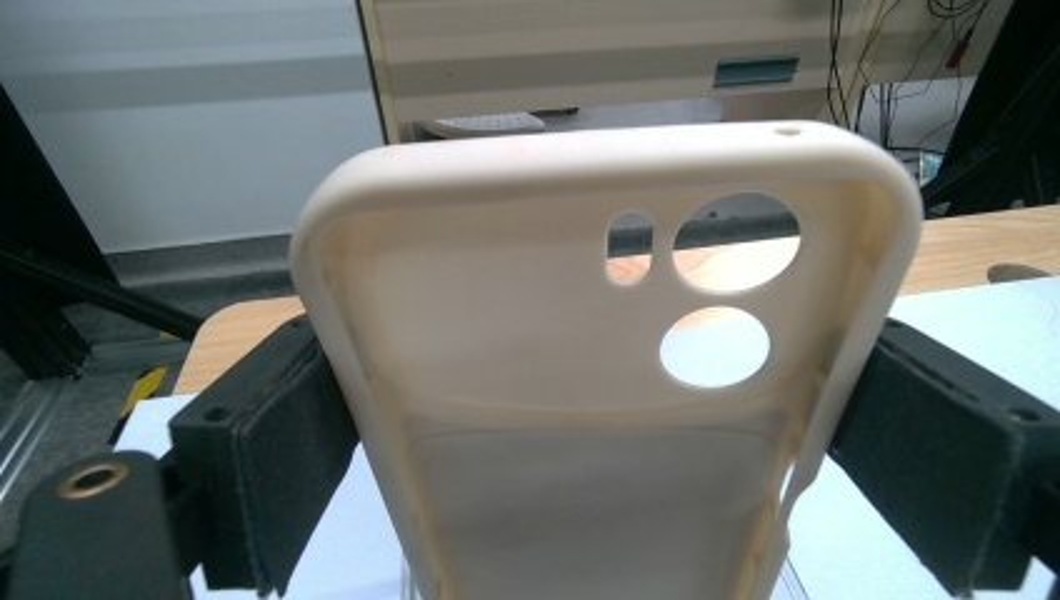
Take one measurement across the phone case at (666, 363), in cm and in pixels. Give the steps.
Real size: about 7.5 cm
Edge pixels: (337, 373), (866, 357)
Size in the image = sqrt((866 - 337)^2 + (373 - 357)^2) = 529 px
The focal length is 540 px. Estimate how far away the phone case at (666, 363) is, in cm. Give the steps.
Depth = focal length * real size / size in the image = 540 * 7.5 / 529 = 7.7 cm
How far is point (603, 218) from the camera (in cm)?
6.9
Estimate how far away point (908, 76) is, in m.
1.422
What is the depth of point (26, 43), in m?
1.015
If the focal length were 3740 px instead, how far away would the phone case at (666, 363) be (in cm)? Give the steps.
Depth = focal length * real size / size in the image = 3740 * 7.5 / 529 = 53.0 cm
